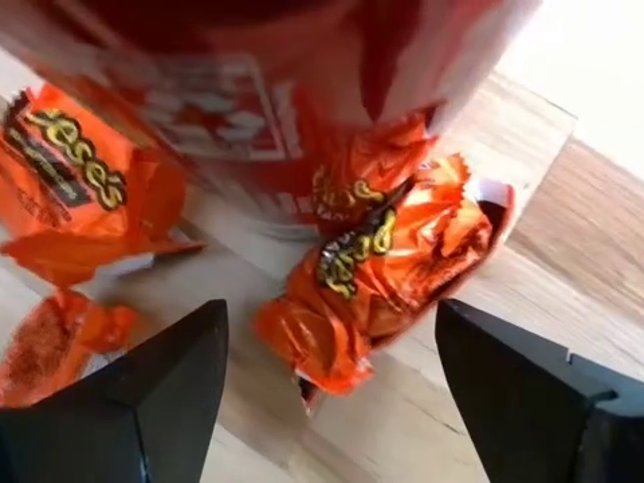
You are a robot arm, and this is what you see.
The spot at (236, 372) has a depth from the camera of 119 millimetres.
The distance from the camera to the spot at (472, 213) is 97 millimetres.
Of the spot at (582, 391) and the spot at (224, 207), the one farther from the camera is the spot at (224, 207).
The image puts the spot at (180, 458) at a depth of 72 millimetres.
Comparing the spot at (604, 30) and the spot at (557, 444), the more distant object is the spot at (604, 30).
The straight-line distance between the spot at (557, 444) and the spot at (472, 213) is 48 millimetres.
